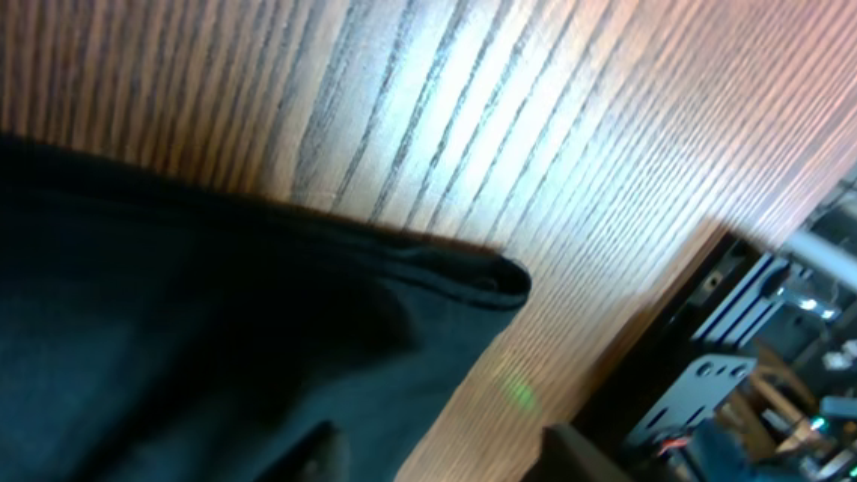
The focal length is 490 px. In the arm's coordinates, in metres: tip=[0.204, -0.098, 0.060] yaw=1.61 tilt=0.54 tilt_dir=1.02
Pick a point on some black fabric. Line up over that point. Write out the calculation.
Black fabric: at (196, 323)
Where the gripper would land: (347, 270)
Error right in the picture ≈ -0.040 m
Error up in the picture ≈ -0.003 m
Picture right, in the arm's axes = (cos(yaw), sin(yaw)) = (cos(1.61), sin(1.61)) = (-0.039, 0.999)
Picture up, in the arm's axes = (-sin(yaw), cos(yaw)) = (-0.999, -0.039)
Move = error right × picture right + error up × picture up = -0.040 × (-0.039, 0.999) + (-0.003) × (-0.999, -0.039) = (0.005, -0.040) m
Target = tip + move = (0.204, -0.098) + (0.005, -0.040) = (0.209, -0.138) m
Distance to move = √(0.005² + (-0.040)²) = 0.040 m
Lined up already (within 0.02 m)? 0.040 ≥ 0.02, so no
